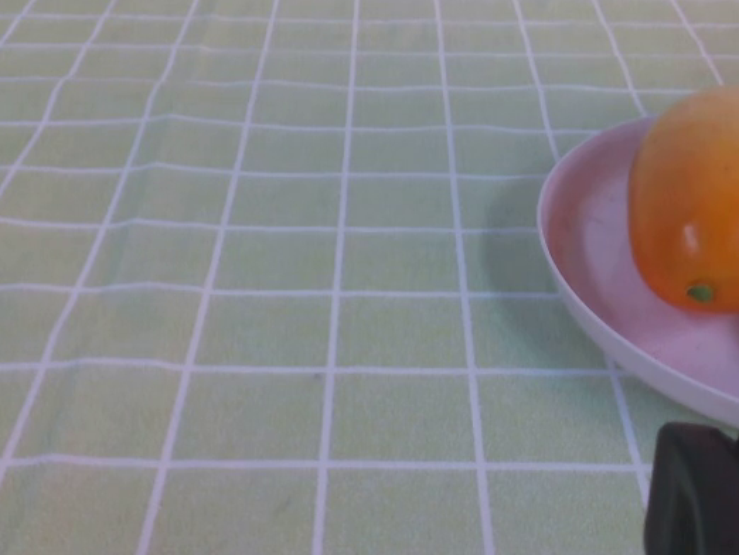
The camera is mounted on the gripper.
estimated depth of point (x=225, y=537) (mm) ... 244
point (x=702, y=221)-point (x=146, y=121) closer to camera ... point (x=702, y=221)
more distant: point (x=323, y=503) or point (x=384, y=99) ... point (x=384, y=99)
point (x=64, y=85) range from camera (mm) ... 450
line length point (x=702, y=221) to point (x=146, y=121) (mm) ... 268
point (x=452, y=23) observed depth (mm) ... 499
